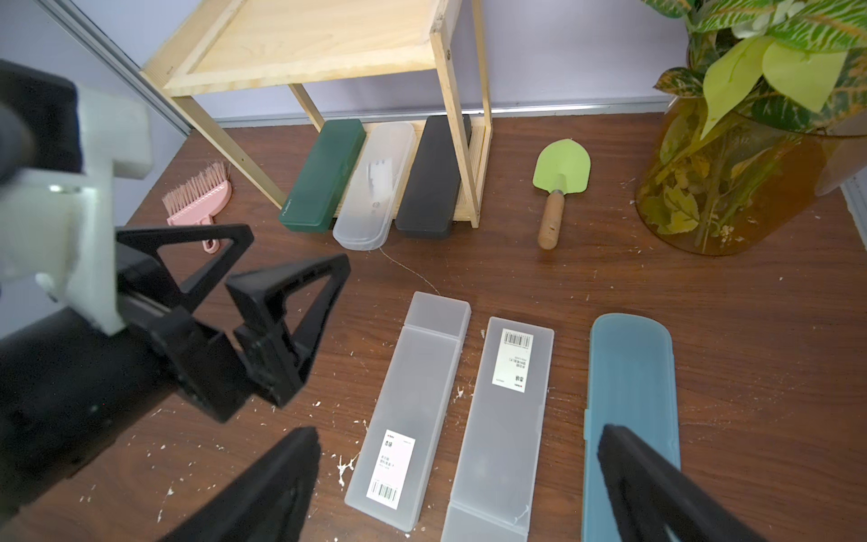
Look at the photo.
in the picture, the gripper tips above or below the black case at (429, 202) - below
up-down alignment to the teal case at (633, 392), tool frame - 13.8 centimeters down
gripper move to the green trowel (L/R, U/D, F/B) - 15.8 centimeters right; 1.0 centimeters up; 38.0 centimeters forward
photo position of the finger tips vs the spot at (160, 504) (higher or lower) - higher
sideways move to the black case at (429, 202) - 2.7 centimeters left
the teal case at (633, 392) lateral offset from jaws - 17.7 centimeters right
